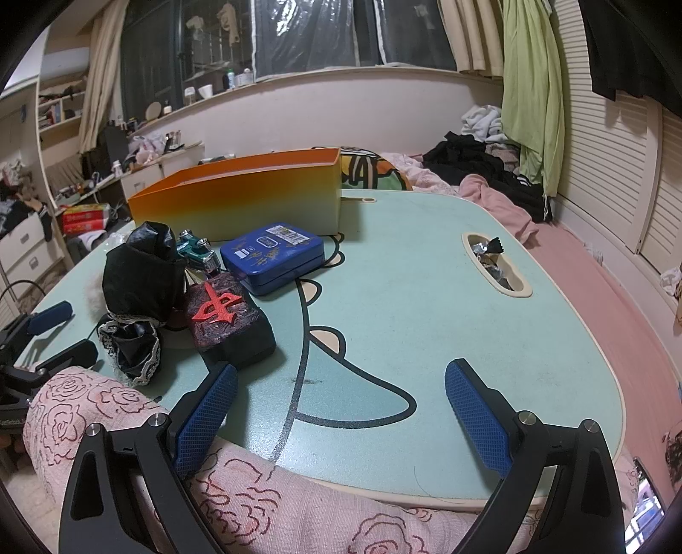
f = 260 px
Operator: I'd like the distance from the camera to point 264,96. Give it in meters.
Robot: 1.155 meters.
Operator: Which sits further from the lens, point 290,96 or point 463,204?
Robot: Point 290,96.
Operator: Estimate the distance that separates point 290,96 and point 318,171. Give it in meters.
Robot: 1.393 meters.
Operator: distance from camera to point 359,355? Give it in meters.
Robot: 0.133 meters.
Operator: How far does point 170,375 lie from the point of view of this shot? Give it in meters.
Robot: 0.120 meters.
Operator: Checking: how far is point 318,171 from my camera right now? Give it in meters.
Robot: 0.193 meters.
